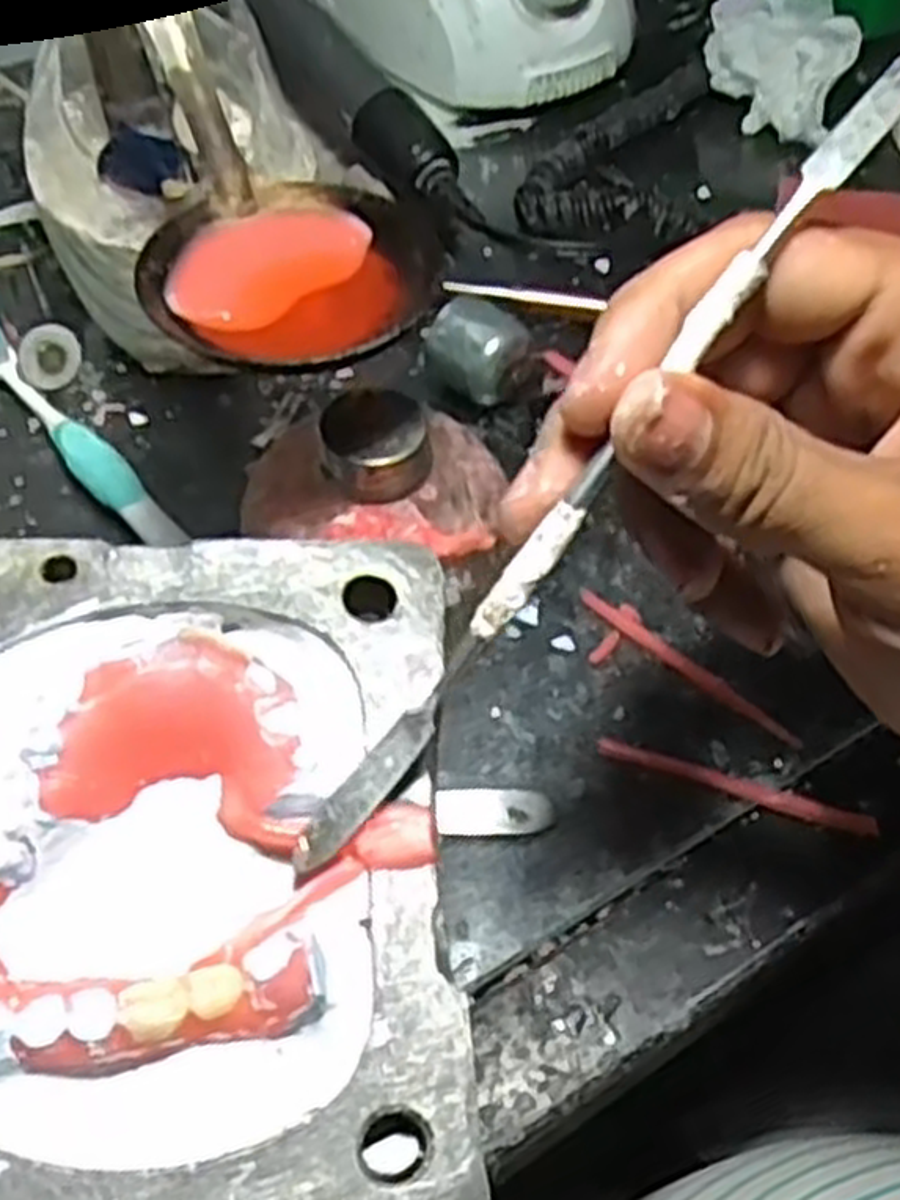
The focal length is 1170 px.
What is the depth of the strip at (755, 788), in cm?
32.7
